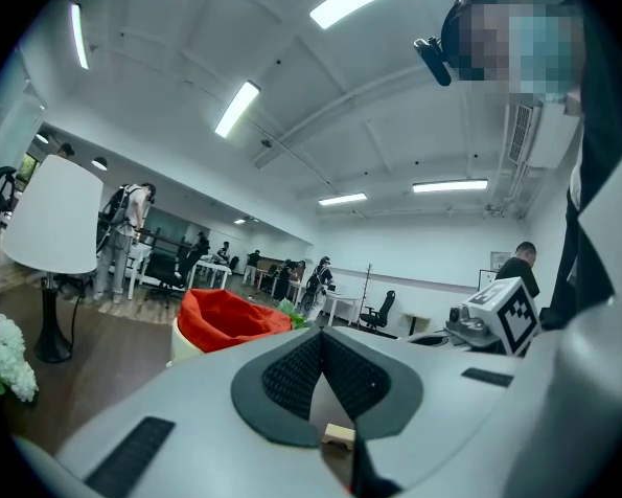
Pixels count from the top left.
1. Which of the surface at (233, 233) and the surface at (296, 142) is the camera farther from?
The surface at (233, 233).
2. Along the viewing direction, how far away is the surface at (275, 297)?
Roughly 15.0 ft.
3. please estimate depth for the surface at (184, 207)
Roughly 13.3 ft.
4. Could you estimate how far the surface at (457, 222) is from the camera?
Roughly 9.2 ft.
5. Where along the depth axis is the surface at (302, 194), counting from the camera?
Roughly 15.0 ft.
6. From the camera, how far is the surface at (419, 289)?
Roughly 10.0 ft.
7. Distance of the surface at (419, 289) relative to the surface at (302, 194)?
Roughly 13.2 ft.
